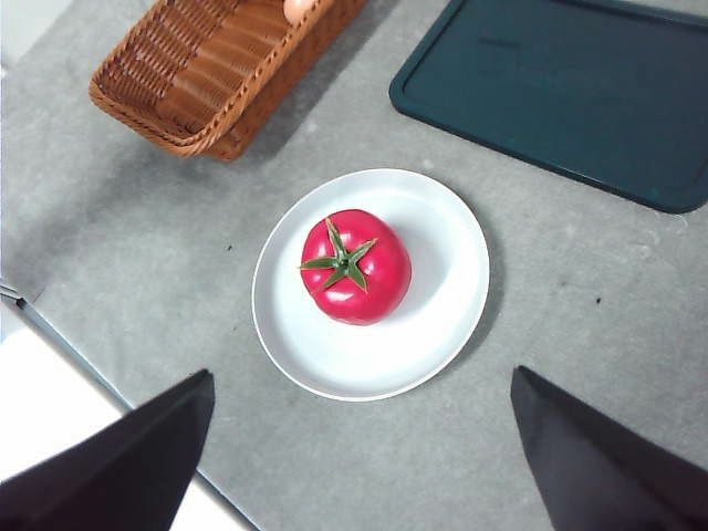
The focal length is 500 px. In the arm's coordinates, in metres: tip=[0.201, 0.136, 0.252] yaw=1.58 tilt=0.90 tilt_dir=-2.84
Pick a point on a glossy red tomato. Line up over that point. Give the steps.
Glossy red tomato: at (354, 267)
Going straight down, the gripper lands at: (485, 471)
Offset right in the picture ≈ -0.062 m
Offset up in the picture ≈ 0.118 m
Picture right, in the arm's axes = (cos(yaw), sin(yaw)) = (cos(1.58), sin(1.58)) = (-0.009, 1.000)
Picture up, in the arm's axes = (-sin(yaw), cos(yaw)) = (-1.000, -0.009)
Move = offset right × picture right + offset up × picture up = -0.062 × (-0.009, 1.000) + 0.118 × (-1.000, -0.009) = (-0.117, -0.063) m
Goal = tip + move = (0.201, 0.136) + (-0.117, -0.063) = (0.084, 0.073) m
Length of the move = √((-0.117)² + (-0.063)²) = 0.133 m
Lined up to begin with (within 0.02 m)? 0.133 ≥ 0.02, so no
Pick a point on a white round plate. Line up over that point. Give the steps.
White round plate: at (443, 300)
Going straight down, the gripper lands at: (485, 471)
Offset right in the picture ≈ -0.017 m
Offset up in the picture ≈ 0.114 m
Picture right, in the arm's axes = (cos(yaw), sin(yaw)) = (cos(1.58), sin(1.58)) = (-0.009, 1.000)
Picture up, in the arm's axes = (-sin(yaw), cos(yaw)) = (-1.000, -0.009)
Move = offset right × picture right + offset up × picture up = -0.017 × (-0.009, 1.000) + 0.114 × (-1.000, -0.009) = (-0.114, -0.018) m
Goal = tip + move = (0.201, 0.136) + (-0.114, -0.018) = (0.087, 0.118) m
Length of the move = √((-0.114)² + (-0.018)²) = 0.115 m
Lined up to begin with (within 0.02 m)? 0.115 ≥ 0.02, so no
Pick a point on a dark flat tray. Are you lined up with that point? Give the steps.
Dark flat tray: at (564, 93)
Going straight down, the gripper lands at: (485, 471)
Offset right in the picture ≈ 0.092 m
Offset up in the picture ≈ 0.275 m
Picture right, in the arm's axes = (cos(yaw), sin(yaw)) = (cos(1.58), sin(1.58)) = (-0.009, 1.000)
Picture up, in the arm's axes = (-sin(yaw), cos(yaw)) = (-1.000, -0.009)
Move = offset right × picture right + offset up × picture up = 0.092 × (-0.009, 1.000) + 0.275 × (-1.000, -0.009) = (-0.276, 0.090) m
Goal = tip + move = (0.201, 0.136) + (-0.276, 0.090) = (-0.075, 0.226) m
Length of the move = √((-0.276)² + 0.090²) = 0.290 m
Lined up (within 0.02 m)? 0.290 ≥ 0.02, so no
